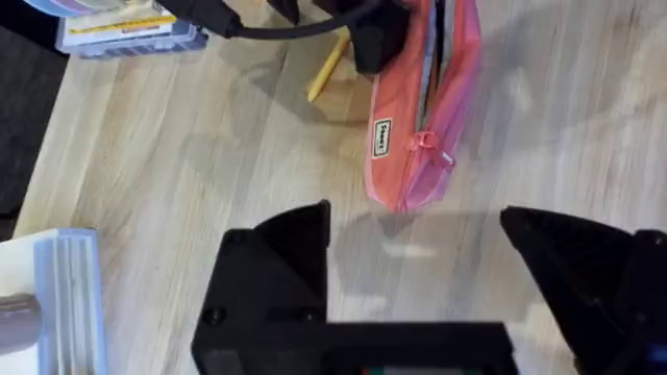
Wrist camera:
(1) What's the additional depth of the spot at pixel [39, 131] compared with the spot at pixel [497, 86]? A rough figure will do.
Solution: Around 133 cm.
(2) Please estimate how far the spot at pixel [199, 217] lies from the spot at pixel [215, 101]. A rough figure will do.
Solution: Around 14 cm.
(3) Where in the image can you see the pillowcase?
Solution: Can't see any pillowcase.
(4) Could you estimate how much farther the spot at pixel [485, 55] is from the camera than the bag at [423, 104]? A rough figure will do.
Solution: Around 7 cm.
